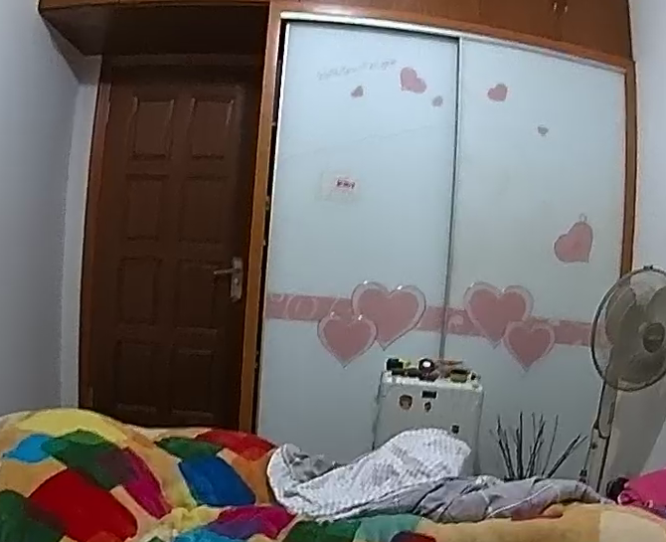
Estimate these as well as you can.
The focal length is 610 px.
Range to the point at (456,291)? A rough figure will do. 2.39 m or so.
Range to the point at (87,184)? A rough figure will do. 2.93 m or so.
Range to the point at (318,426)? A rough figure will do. 2.36 m or so.
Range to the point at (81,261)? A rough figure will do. 2.93 m or so.
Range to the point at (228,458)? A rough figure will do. 1.21 m or so.
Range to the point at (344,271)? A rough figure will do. 2.38 m or so.
